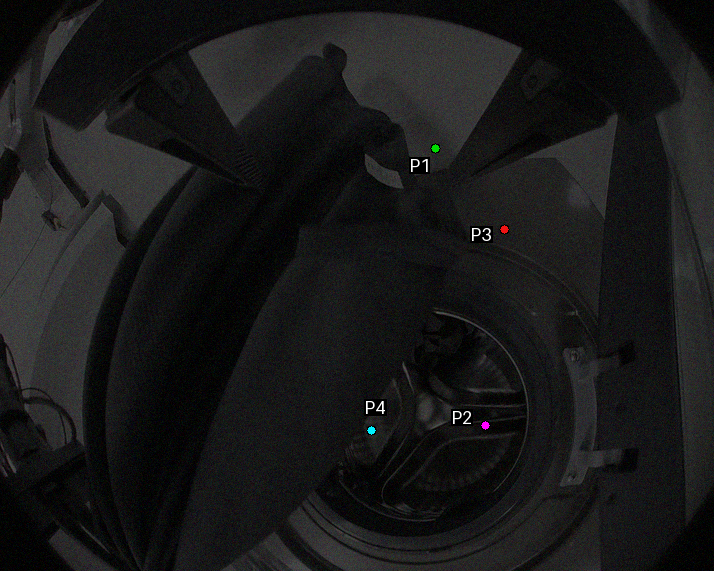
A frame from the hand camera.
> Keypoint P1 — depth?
about 0.369 m
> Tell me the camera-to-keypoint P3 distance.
about 0.234 m
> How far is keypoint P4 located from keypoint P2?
about 0.272 m
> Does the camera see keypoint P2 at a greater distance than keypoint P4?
no
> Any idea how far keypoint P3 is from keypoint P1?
about 0.263 m
